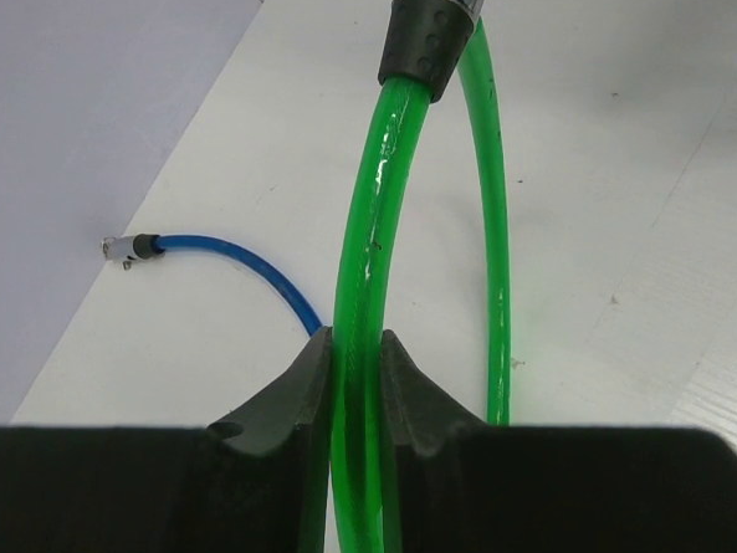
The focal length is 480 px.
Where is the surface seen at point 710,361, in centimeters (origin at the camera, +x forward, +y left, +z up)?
(22.4, -16.0, -4.0)

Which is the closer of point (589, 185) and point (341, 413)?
point (341, 413)

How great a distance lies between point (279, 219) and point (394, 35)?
11.72 inches

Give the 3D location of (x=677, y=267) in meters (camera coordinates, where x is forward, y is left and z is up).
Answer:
(0.243, -0.157, 0.004)

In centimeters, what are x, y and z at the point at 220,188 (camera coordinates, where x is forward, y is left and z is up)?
(45.6, 14.0, 8.3)

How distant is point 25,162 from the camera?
1.410 ft

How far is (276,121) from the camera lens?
0.447 meters

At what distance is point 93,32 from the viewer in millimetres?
429

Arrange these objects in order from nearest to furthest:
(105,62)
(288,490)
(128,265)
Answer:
(288,490), (105,62), (128,265)

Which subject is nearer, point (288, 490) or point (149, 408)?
point (288, 490)

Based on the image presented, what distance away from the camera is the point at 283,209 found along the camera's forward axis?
403 mm

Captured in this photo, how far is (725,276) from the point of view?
0.759ft

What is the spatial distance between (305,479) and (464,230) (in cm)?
26.2

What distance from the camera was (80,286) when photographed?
506 millimetres

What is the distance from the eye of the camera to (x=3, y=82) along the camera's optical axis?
1.302ft

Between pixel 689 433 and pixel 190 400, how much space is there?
400 millimetres

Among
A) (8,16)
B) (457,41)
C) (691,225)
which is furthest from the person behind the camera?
(8,16)

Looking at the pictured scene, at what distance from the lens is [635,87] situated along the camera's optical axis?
0.284 metres

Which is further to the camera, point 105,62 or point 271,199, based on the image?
point 105,62

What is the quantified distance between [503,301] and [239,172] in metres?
0.294

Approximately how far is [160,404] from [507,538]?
42.5 centimetres

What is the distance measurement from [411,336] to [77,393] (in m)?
0.360

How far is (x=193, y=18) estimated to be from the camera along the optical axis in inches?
19.07
